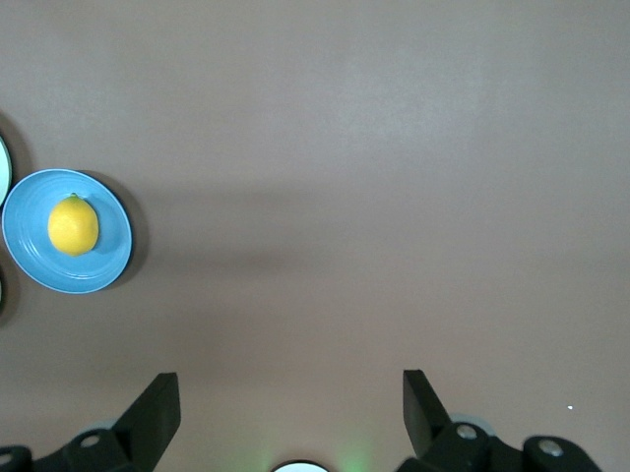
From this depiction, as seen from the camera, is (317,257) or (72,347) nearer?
(317,257)

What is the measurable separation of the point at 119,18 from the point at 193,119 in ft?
0.550

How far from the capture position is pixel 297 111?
56.0 cm

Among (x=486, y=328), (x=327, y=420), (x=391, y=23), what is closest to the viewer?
(x=391, y=23)

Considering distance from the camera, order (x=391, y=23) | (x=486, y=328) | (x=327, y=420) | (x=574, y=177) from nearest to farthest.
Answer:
(x=391, y=23), (x=574, y=177), (x=486, y=328), (x=327, y=420)

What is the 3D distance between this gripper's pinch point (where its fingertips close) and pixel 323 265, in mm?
453

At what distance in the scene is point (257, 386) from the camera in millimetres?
672

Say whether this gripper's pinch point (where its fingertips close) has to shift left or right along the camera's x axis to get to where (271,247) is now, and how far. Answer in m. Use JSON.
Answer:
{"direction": "left", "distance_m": 0.063}

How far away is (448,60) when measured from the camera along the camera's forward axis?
54.1 cm

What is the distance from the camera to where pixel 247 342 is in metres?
0.652

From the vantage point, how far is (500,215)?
594 millimetres

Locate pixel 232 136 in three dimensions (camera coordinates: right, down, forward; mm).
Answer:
(-127, -152, 570)

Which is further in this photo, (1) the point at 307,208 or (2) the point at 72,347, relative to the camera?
(2) the point at 72,347

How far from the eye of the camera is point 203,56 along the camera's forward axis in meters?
0.544

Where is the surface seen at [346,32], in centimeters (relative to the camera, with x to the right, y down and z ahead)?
(4.2, -28.9, 53.4)

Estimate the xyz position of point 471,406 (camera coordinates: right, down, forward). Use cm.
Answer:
(27.5, 30.3, 67.7)

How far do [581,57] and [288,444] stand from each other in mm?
788

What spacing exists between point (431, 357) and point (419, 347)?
29 mm

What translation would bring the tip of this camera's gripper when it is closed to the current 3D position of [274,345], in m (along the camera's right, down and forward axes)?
(-0.063, 0.126, 0.488)

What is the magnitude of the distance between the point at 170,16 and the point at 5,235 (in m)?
0.415

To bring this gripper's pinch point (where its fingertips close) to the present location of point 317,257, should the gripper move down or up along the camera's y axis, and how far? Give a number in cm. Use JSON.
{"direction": "up", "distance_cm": 2.8}

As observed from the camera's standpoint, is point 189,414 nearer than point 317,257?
No

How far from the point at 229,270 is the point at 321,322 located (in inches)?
6.86

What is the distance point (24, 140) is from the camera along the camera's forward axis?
1.882 ft

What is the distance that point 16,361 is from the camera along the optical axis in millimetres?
666

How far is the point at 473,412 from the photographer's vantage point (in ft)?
2.232

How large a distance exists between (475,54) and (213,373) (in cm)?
65.8
